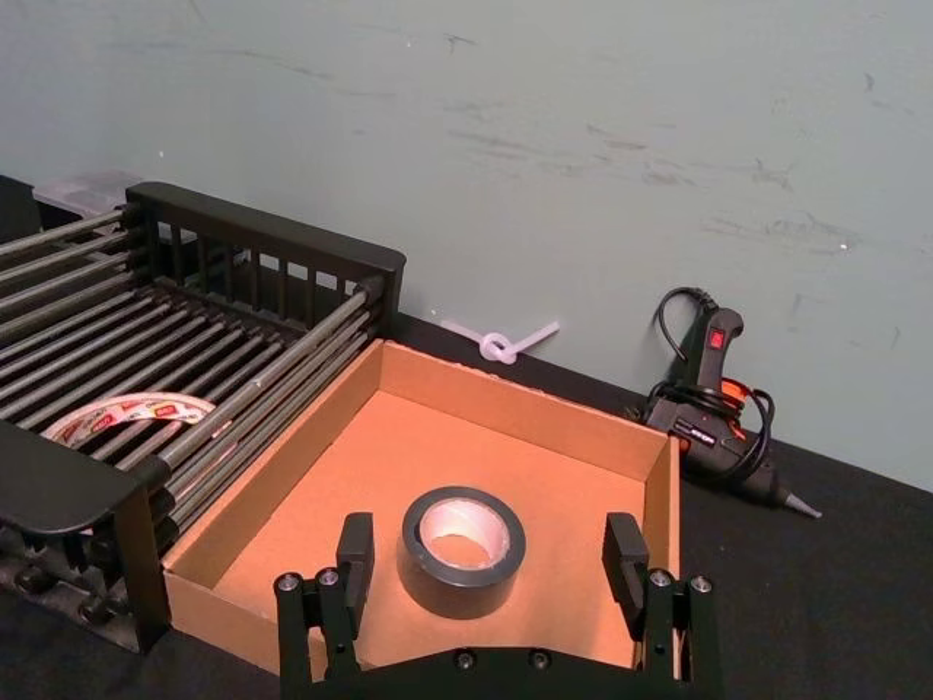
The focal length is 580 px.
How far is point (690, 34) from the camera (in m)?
0.335
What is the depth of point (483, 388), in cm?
37.2
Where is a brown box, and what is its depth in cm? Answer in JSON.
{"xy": [410, 423], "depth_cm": 37.5}
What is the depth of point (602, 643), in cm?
26.4
